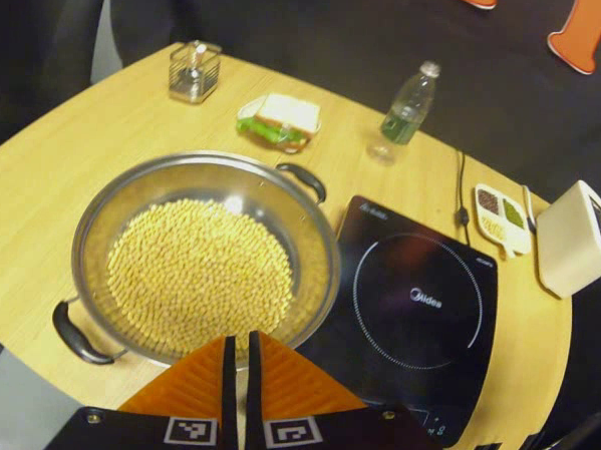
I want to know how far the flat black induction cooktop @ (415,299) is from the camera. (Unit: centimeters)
34.4 centimeters
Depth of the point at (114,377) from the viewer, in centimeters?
24.3 centimeters
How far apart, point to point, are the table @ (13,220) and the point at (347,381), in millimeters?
436 millimeters
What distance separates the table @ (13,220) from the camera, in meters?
0.285 meters
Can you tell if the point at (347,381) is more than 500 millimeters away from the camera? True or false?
false
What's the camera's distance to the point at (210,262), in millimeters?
334 millimeters
